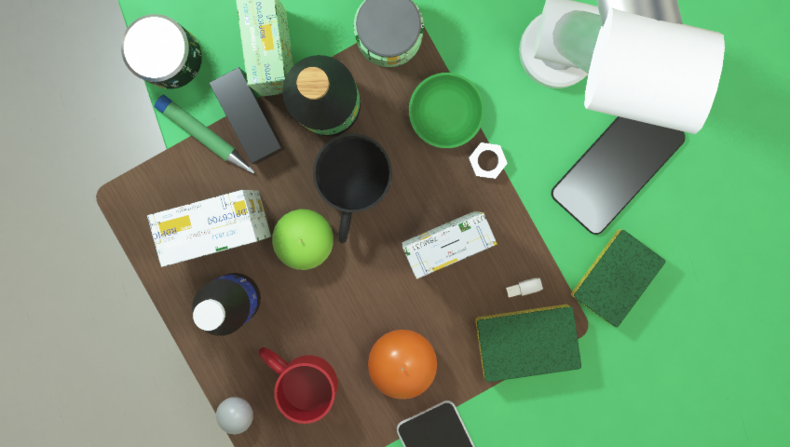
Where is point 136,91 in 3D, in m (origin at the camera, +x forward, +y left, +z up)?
(2.317, 0.438, 0.223)

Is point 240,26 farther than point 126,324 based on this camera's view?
No

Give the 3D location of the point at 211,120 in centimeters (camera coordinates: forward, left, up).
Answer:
(160.2, 21.4, 12.1)

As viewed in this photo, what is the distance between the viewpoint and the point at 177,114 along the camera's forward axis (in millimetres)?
1584

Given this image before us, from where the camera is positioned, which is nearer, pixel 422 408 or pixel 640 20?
pixel 640 20

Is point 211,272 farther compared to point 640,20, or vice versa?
point 211,272

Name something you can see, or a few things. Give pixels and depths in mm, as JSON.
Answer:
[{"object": "mug", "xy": [302, 386], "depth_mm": 1604}, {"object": "bottle", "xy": [321, 95], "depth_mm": 1302}]

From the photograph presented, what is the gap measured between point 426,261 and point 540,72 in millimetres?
280

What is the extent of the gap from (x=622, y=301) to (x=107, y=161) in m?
1.074

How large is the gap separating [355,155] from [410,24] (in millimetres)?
180

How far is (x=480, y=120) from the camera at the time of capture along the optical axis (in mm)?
1577

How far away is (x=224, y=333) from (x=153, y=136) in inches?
36.40

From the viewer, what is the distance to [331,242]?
5.123 feet

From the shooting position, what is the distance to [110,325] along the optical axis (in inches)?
91.53

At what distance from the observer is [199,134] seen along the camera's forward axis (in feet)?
5.197

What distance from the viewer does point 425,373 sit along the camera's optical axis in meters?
1.543

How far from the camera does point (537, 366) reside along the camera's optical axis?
1.567 m

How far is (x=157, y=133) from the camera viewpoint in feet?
7.605
